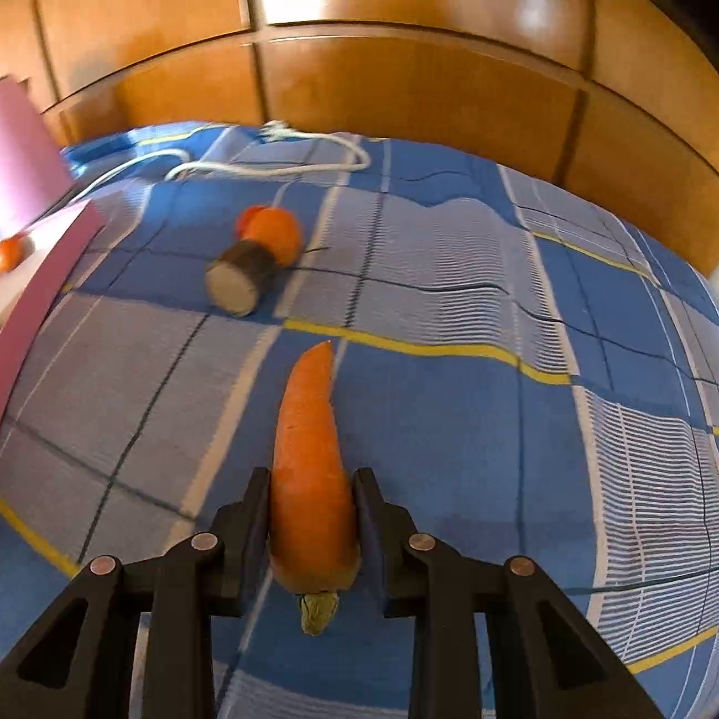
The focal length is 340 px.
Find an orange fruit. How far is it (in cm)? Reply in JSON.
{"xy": [274, 228], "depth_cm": 17.6}
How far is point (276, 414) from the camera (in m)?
0.144
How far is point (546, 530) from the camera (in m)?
0.104
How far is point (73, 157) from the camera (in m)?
0.365
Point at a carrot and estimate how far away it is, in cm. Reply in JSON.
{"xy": [314, 547], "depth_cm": 8.8}
